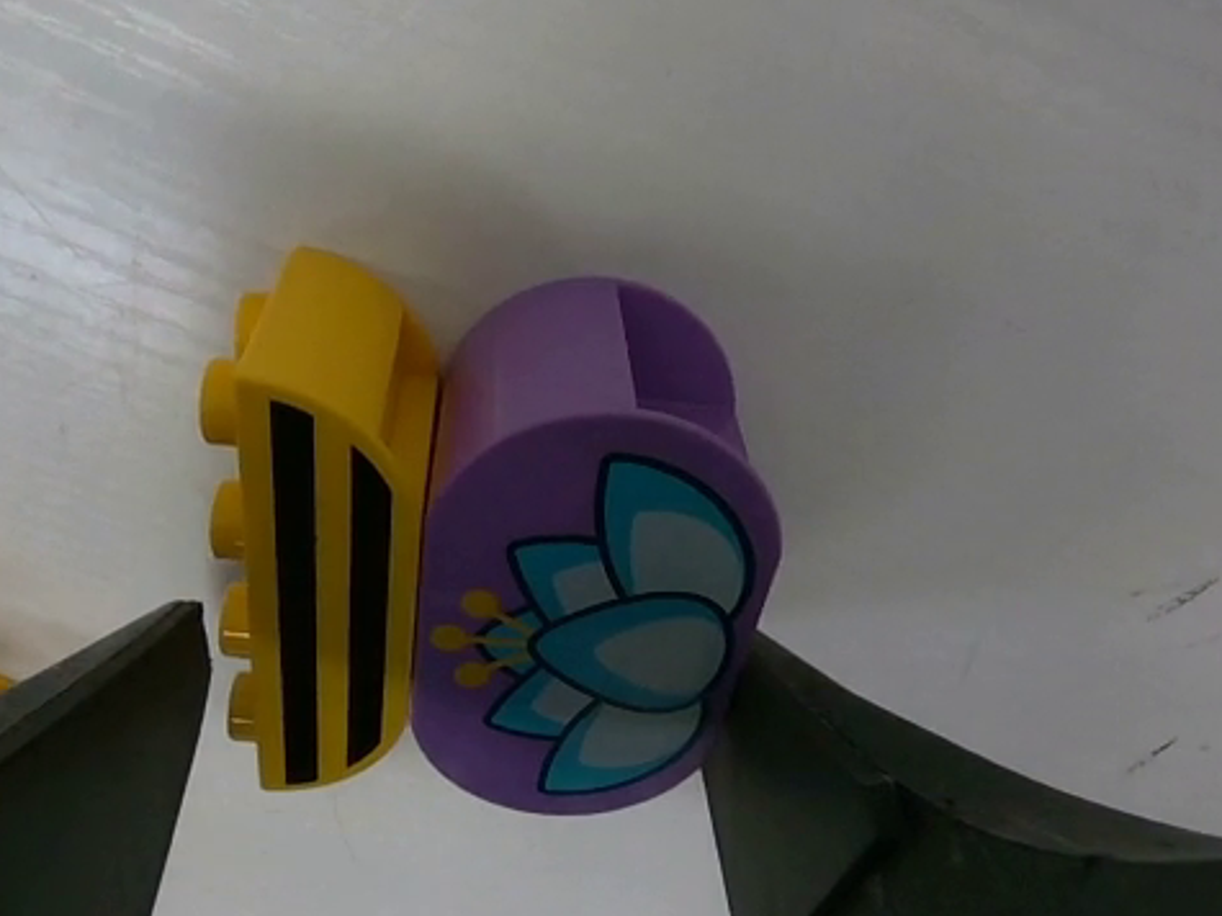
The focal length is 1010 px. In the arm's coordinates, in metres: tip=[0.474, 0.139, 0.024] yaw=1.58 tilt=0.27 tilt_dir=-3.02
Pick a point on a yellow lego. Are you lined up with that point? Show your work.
Yellow lego: at (325, 400)
Where the gripper would land: (443, 626)
Gap right in the image ≈ -0.009 m
Gap up in the image ≈ 0.052 m
Image right, in the arm's axes = (cos(yaw), sin(yaw)) = (cos(1.58), sin(1.58)) = (-0.009, 1.000)
Image up, in the arm's axes = (-sin(yaw), cos(yaw)) = (-1.000, -0.009)
Move = gap right × image right + gap up × image up = -0.009 × (-0.009, 1.000) + 0.052 × (-1.000, -0.009) = (-0.052, -0.009) m
Goal = tip + move = (0.474, 0.139) + (-0.052, -0.009) = (0.422, 0.130) m
Length of the move = √((-0.052)² + (-0.009)²) = 0.053 m
Lined up (within 0.02 m)? 0.053 ≥ 0.02, so no
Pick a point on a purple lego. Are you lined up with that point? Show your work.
Purple lego: at (600, 557)
Where the gripper would land: (443, 626)
Gap right in the image ≈ 0.019 m
Gap up in the image ≈ 0.037 m
Image right, in the arm's axes = (cos(yaw), sin(yaw)) = (cos(1.58), sin(1.58)) = (-0.009, 1.000)
Image up, in the arm's axes = (-sin(yaw), cos(yaw)) = (-1.000, -0.009)
Move = gap right × image right + gap up × image up = 0.019 × (-0.009, 1.000) + 0.037 × (-1.000, -0.009) = (-0.037, 0.019) m
Goal = tip + move = (0.474, 0.139) + (-0.037, 0.019) = (0.437, 0.158) m
Length of the move = √((-0.037)² + 0.019²) = 0.042 m
Lined up (within 0.02 m)? 0.042 ≥ 0.02, so no
